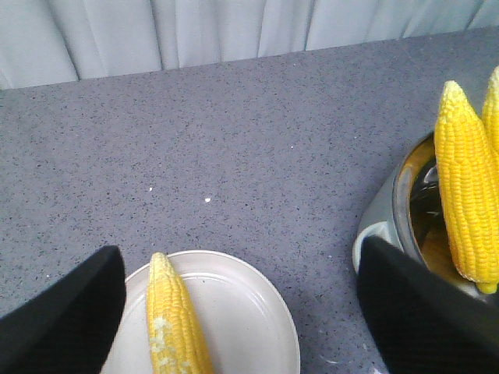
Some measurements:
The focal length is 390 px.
In the camera view, is neither 'the gripper is left of the corn' nor 'the corn is right of the gripper' false?
no

After a horizontal flip of this photo, the corn would be on which side of the gripper: left or right?
right

